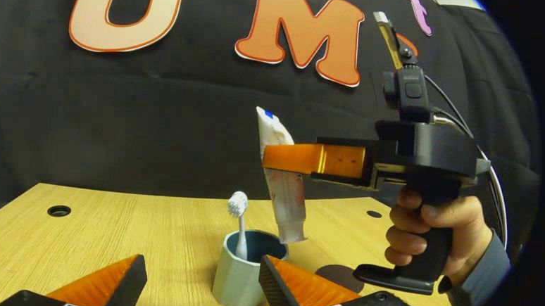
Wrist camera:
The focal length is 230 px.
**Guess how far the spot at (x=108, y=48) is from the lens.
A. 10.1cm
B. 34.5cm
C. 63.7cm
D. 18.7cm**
B

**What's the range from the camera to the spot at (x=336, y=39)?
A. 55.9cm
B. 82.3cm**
A

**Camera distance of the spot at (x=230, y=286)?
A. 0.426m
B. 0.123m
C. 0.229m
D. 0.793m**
C

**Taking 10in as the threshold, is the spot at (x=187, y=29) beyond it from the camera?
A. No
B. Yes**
B

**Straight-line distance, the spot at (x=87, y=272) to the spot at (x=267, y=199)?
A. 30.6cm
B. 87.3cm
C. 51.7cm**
C

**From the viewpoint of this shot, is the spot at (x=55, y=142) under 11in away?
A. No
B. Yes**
A

